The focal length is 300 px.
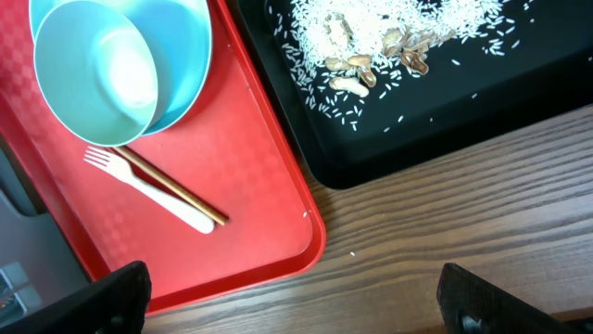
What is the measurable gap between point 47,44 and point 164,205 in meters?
0.178

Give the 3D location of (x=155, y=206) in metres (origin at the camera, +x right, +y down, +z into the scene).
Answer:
(-0.157, 0.045, 0.339)

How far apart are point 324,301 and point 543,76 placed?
291 mm

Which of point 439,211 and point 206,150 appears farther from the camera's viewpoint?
point 206,150

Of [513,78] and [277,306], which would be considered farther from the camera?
[277,306]

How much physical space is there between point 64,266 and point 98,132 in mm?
209

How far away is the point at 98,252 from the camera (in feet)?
1.232

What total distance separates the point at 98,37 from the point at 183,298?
0.295 m

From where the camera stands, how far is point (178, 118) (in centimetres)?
28.1

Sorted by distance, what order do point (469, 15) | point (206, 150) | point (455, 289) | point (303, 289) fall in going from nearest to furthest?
point (455, 289)
point (469, 15)
point (206, 150)
point (303, 289)

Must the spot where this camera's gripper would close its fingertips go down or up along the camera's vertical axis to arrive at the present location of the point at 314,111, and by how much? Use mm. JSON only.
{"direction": "up", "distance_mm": 85}

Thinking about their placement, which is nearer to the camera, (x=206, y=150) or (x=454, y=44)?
(x=454, y=44)

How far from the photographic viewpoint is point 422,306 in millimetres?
312

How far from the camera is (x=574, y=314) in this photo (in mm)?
284

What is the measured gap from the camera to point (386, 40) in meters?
0.242

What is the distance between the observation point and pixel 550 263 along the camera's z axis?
27.5 centimetres

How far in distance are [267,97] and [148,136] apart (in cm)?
14.1

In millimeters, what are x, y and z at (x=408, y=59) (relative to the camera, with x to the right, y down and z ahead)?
(95, -88, 247)

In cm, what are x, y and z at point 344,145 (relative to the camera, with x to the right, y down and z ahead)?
(4.7, -2.0, 27.9)

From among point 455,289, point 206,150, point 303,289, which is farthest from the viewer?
point 303,289

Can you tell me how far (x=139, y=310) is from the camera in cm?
8.9

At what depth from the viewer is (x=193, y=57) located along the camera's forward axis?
0.278m

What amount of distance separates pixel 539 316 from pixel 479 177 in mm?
236

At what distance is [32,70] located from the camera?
12.66 inches

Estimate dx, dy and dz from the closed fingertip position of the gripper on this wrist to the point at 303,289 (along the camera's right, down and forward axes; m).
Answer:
(0.011, 0.101, 0.238)

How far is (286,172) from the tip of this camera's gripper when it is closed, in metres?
0.204

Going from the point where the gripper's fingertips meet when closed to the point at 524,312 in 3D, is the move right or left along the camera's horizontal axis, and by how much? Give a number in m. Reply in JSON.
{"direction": "right", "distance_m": 0.049}
